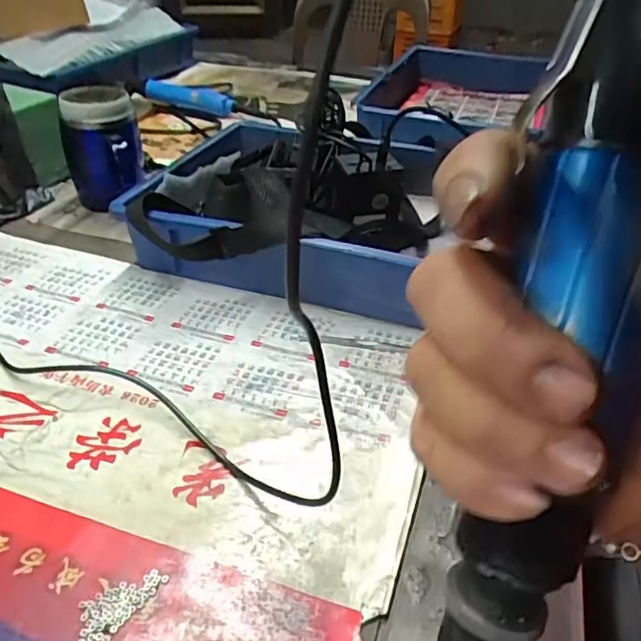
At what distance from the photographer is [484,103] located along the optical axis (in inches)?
43.62

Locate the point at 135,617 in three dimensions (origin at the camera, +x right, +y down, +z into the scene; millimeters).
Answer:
(-103, 165, 328)

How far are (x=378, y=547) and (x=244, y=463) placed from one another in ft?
0.36

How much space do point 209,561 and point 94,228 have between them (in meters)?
0.45

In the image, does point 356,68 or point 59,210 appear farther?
point 356,68

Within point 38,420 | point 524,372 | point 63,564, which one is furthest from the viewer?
point 38,420

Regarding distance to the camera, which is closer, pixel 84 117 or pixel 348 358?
pixel 348 358

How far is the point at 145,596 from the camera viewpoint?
1.107 ft

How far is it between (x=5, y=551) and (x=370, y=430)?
9.83 inches

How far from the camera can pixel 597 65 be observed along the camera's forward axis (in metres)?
0.13

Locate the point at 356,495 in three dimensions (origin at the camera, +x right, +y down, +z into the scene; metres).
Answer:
(0.024, 0.117, 0.396)

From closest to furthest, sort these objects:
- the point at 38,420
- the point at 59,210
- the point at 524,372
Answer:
the point at 524,372 < the point at 38,420 < the point at 59,210

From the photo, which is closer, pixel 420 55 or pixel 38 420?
pixel 38 420

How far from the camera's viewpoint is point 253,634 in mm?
322

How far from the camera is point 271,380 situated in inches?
19.05

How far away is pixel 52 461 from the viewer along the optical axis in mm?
414

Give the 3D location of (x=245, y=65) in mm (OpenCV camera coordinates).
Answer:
(-163, -552, 1278)

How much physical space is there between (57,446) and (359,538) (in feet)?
0.74

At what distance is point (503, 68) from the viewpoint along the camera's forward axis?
1.21 m

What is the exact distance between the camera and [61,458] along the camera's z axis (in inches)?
16.42

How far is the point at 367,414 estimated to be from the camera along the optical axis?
0.45 m

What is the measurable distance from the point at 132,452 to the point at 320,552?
0.505 feet

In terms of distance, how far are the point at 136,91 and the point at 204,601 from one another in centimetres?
86.0
